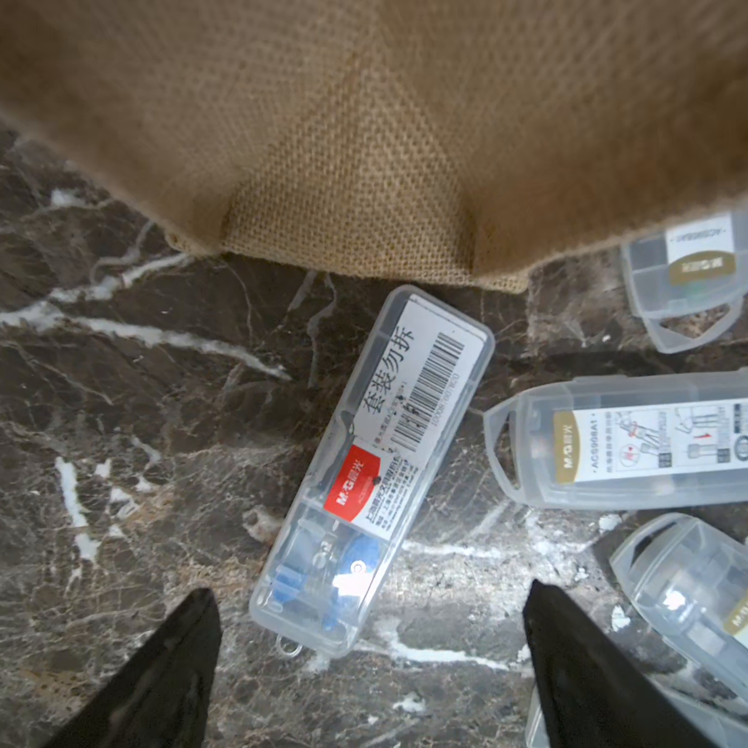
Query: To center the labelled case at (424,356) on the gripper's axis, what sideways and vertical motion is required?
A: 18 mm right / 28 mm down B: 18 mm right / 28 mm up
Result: B: 18 mm right / 28 mm up
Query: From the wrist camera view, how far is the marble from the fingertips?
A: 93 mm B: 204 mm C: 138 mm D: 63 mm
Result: C: 138 mm
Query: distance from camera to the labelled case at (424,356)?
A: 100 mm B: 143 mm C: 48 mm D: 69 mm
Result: B: 143 mm
